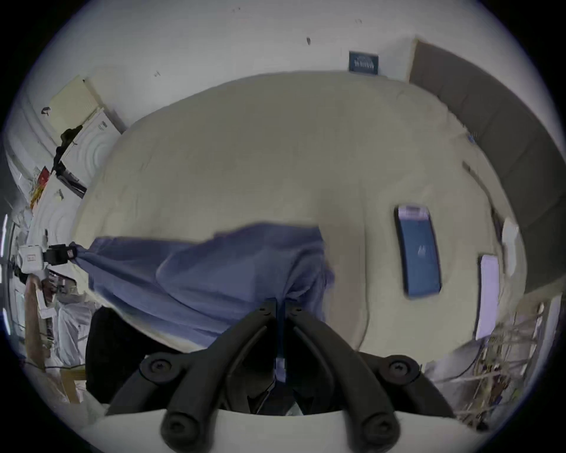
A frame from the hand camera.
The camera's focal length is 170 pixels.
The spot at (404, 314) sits 0.178 m from the camera.
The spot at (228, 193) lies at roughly 0.302 m from the camera.
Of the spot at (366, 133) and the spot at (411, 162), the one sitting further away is the spot at (366, 133).
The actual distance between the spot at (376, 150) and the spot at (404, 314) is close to 0.307 m.
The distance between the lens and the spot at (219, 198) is 0.300 m.
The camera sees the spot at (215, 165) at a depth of 0.342 m.
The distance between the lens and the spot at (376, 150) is 0.293 m.
